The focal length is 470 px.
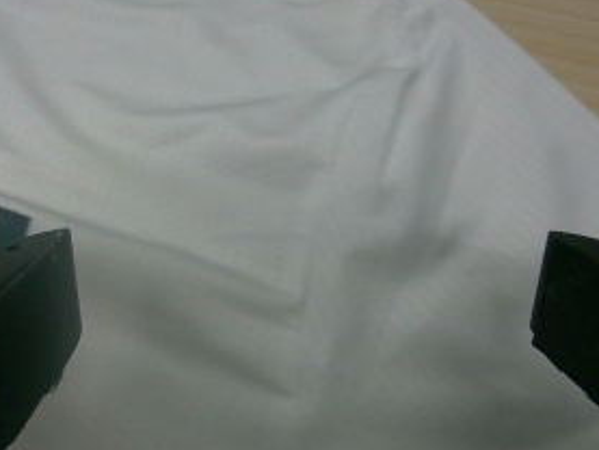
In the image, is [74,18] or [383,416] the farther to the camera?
[74,18]

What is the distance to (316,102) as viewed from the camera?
0.149 meters

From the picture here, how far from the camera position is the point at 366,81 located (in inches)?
6.06

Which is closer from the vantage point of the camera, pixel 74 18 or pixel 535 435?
pixel 535 435

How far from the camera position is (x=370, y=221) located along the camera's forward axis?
13.2 cm

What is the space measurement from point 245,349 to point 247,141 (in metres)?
0.061

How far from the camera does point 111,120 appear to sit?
0.140m

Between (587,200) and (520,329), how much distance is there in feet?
0.149

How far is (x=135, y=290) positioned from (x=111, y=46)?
0.087 meters

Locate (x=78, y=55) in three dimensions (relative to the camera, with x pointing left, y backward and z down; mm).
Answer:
(75, -151, -57)

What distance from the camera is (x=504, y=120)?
0.151 meters

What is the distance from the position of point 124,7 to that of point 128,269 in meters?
0.100

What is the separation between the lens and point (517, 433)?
115 mm

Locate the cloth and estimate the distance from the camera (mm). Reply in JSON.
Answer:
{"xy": [258, 169], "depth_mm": 138}

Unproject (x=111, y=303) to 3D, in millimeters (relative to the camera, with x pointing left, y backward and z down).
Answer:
(49, -120, 21)

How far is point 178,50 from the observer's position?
0.155 m

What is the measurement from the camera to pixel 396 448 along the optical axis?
11.3 centimetres
